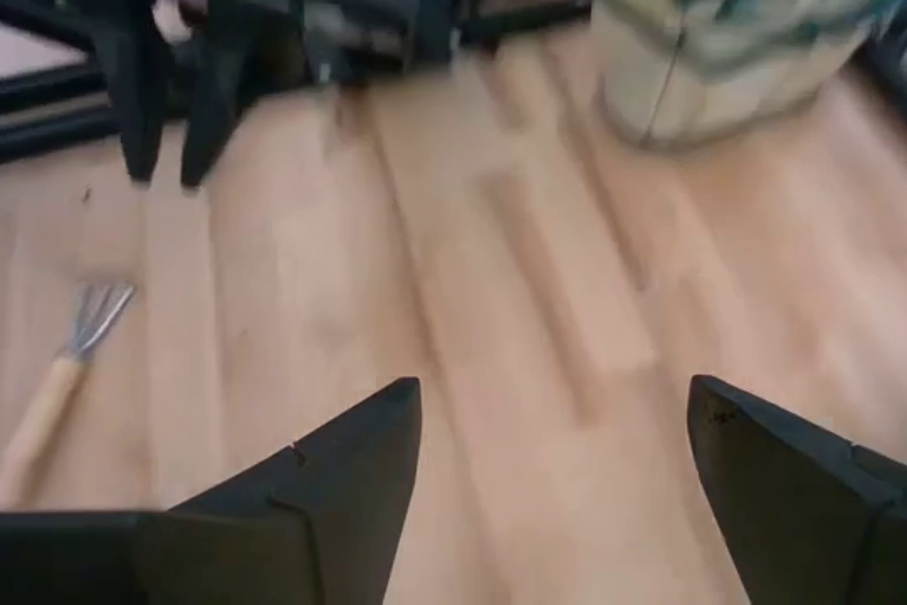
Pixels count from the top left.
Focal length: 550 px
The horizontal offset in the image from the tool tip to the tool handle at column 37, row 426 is 29.5 cm left.
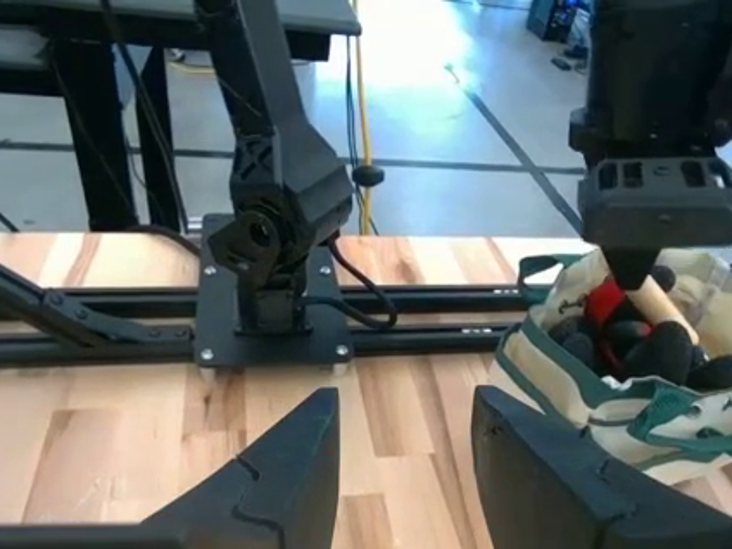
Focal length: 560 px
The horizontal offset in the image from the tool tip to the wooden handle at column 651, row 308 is 17.5 cm right.
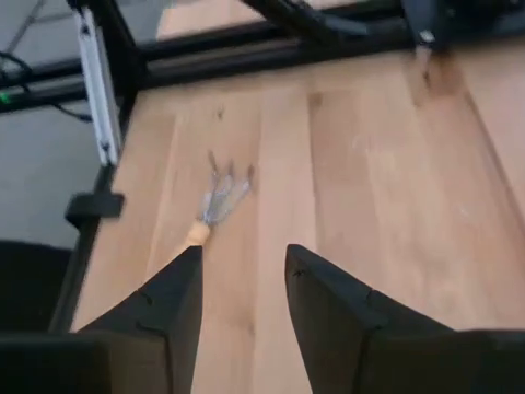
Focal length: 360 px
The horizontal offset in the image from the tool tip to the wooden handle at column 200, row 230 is 2.2 cm left.
